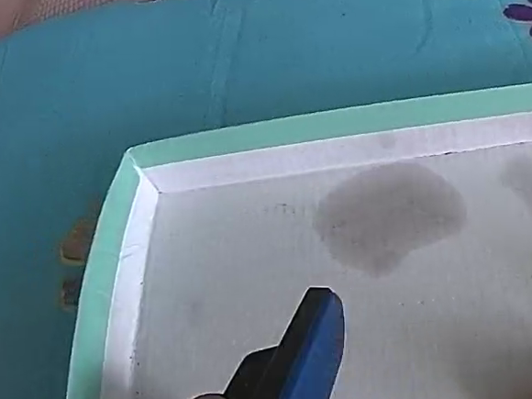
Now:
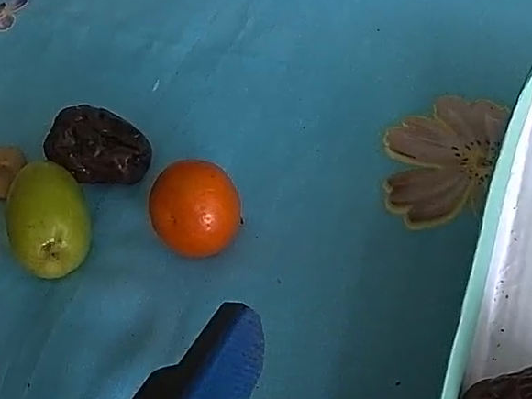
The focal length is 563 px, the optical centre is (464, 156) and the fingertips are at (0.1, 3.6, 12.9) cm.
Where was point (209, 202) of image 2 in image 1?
out of view
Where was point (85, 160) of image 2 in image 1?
out of view
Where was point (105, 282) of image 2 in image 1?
out of view
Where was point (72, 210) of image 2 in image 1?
out of view
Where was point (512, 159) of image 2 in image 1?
[116, 246]
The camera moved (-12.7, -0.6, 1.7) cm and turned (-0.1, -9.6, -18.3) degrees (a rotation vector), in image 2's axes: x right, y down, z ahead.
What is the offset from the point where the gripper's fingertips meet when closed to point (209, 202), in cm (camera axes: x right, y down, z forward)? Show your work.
In image 1: out of view, so can't triangulate
Depth: about 17.9 cm
Right of the camera: about -8.8 cm
Down from the camera: about 1.6 cm
Offset = (right, down, depth) - fingertips = (-8.8, 1.6, 17.9) - (0.1, 3.6, 12.9) = (-8.9, -2.0, 5.0) cm
Between the fingers? no
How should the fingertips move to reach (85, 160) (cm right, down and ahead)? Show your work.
In image 1: out of view, so can't triangulate
Depth: about 19.5 cm
Right of the camera: about -15.7 cm
Down from the camera: about 0.1 cm
Offset = (right, down, depth) - fingertips = (-15.7, 0.1, 19.5) - (0.1, 3.6, 12.9) = (-15.8, -3.5, 6.6) cm
Between the fingers? no
